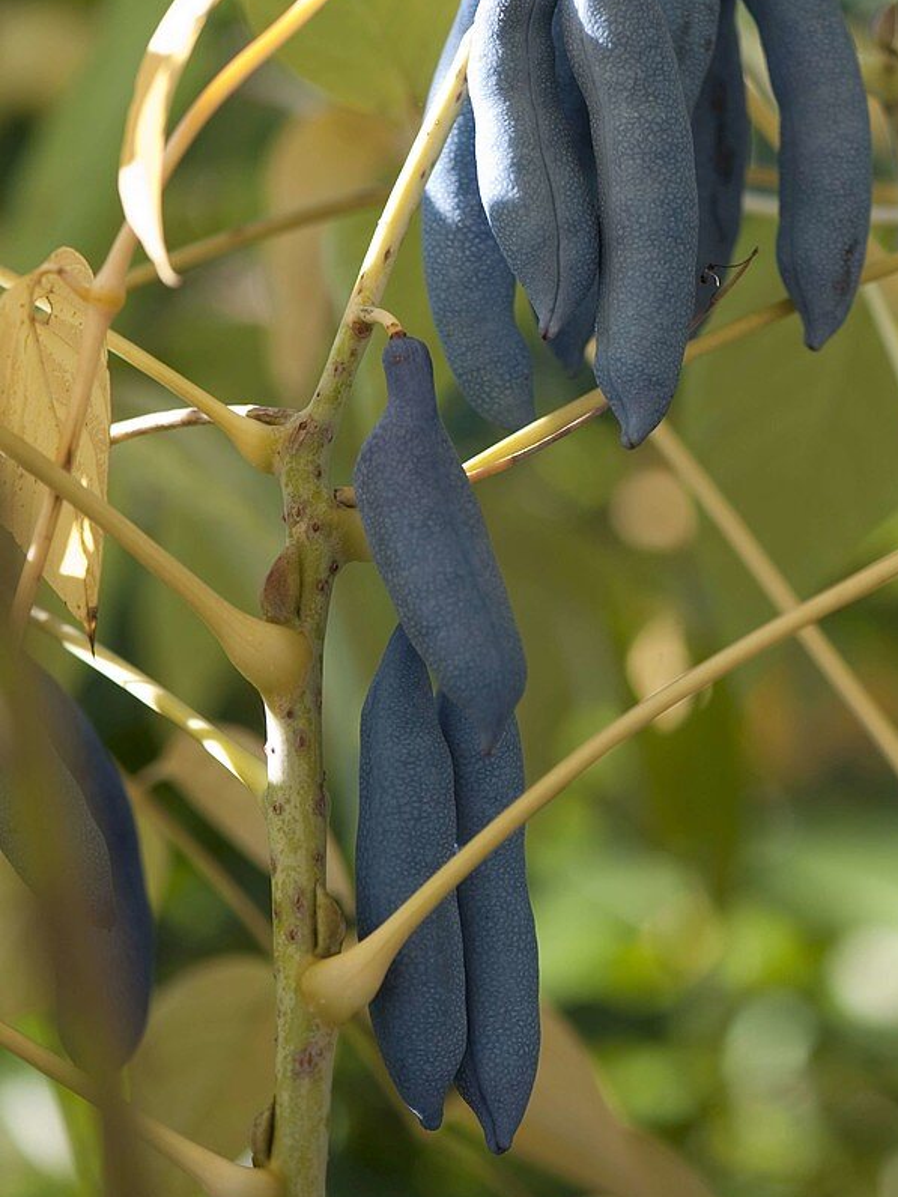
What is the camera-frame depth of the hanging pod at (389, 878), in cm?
95.6
